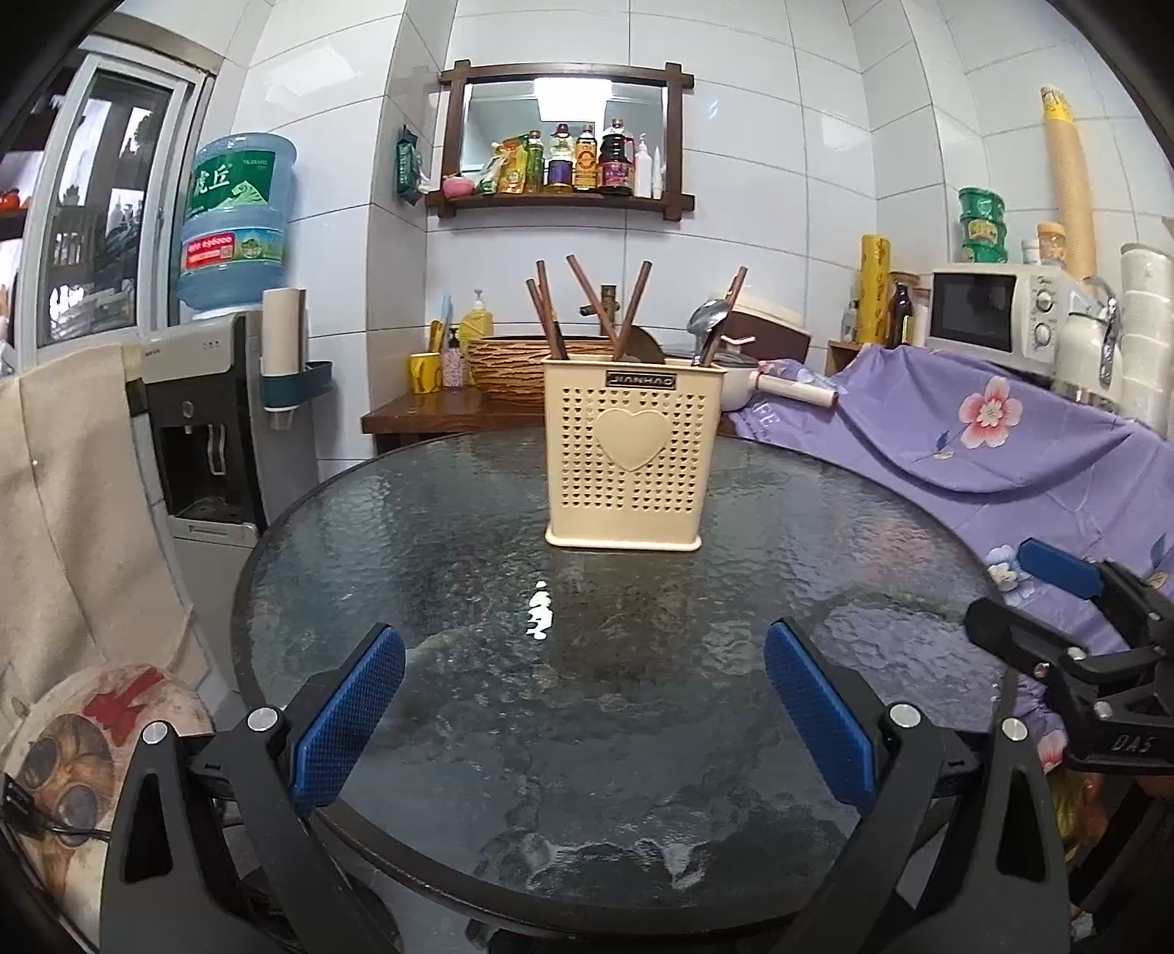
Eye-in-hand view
Question: In terms of width, is the cream utensil holder at pixel column 629, row 432 larger than 2 in?
A: No
B: Yes
Answer: B

Question: Relative to the thin brown wooden utensil handle at pixel column 625, row 329, how far left/right, up/down and forward/back is the cream utensil holder at pixel column 629, row 432, using the camera's directions?
A: 0.1 in right, then 3.4 in down, then 0.3 in back
B: 0.1 in right, then 3.4 in up, then 0.3 in back
Answer: A

